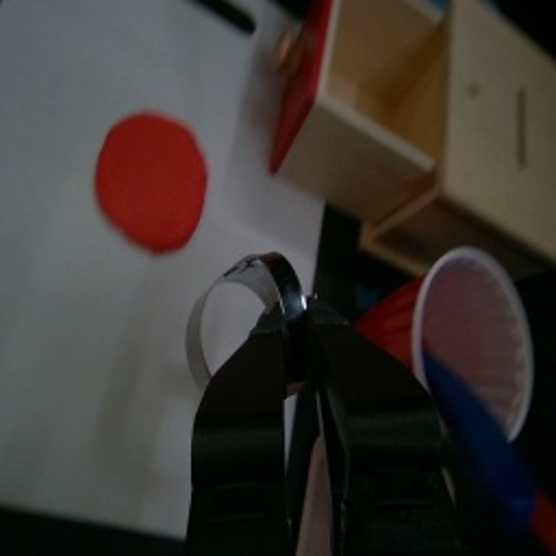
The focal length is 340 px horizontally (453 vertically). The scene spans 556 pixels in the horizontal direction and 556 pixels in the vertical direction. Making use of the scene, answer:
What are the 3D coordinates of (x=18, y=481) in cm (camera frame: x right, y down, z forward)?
(-15.8, 9.3, 20.6)

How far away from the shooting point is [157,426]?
0.238 m

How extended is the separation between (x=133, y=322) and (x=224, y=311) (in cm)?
6.7

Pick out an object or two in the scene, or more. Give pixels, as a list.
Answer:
- blue knife (491,426)

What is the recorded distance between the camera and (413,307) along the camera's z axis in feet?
0.686

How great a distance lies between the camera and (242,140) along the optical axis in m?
0.304

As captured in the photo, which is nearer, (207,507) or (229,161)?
(207,507)

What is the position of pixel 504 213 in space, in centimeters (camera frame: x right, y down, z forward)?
(17.2, -3.6, 25.4)

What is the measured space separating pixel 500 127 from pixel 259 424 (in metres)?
0.293

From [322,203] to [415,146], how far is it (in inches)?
3.51

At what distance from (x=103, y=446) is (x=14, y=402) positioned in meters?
0.057

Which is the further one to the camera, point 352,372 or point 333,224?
point 333,224

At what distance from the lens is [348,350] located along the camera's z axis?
0.320 feet

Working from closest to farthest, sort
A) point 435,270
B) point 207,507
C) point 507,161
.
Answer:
point 207,507 → point 435,270 → point 507,161

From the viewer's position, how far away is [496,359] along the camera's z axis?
256 millimetres

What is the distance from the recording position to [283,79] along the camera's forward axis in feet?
1.094

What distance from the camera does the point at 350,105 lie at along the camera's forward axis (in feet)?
1.167

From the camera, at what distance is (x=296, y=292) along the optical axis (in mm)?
123
